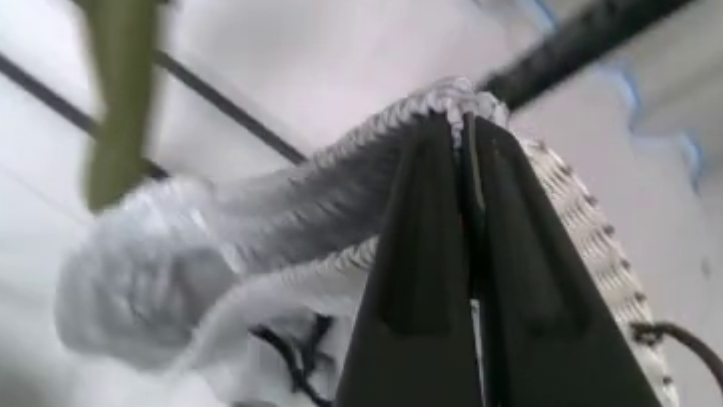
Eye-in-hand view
1. need distance the spot at (x=258, y=24) to the spot at (x=10, y=160)
[a] 15.5 inches
[b] 27.4 inches
a
2. How far does the spot at (x=626, y=298) sit from the spot at (x=434, y=12)?
[a] 27.7 inches
[b] 44.7 inches
a
3. Note to self: check how much farther the spot at (x=258, y=24) is from the camera than the spot at (x=10, y=160).
[a] 6.2 inches
[b] 1.3 inches
[c] 2.8 inches
[d] 0.6 inches
a
4. Need to know how much deeper the spot at (x=394, y=40) is than the spot at (x=626, y=298).
[a] 19.7 inches
[b] 38.6 inches
[c] 75.6 inches
[d] 148.1 inches
a
5. dist the spot at (x=626, y=218) to the spot at (x=394, y=40)?
[a] 15.0 inches
[b] 22.0 inches
[c] 32.4 inches
b
